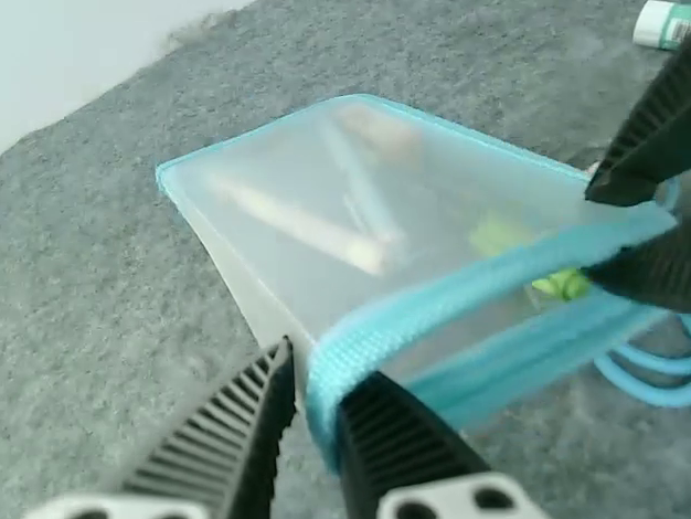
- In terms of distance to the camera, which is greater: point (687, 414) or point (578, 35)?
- Point (578, 35).
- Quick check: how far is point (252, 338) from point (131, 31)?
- About 11.9 inches.
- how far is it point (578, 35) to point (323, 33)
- About 6.7 inches.
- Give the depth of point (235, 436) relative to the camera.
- About 3.6 inches.
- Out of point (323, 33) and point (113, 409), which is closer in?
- Point (113, 409).
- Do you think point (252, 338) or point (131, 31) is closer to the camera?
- Point (252, 338).
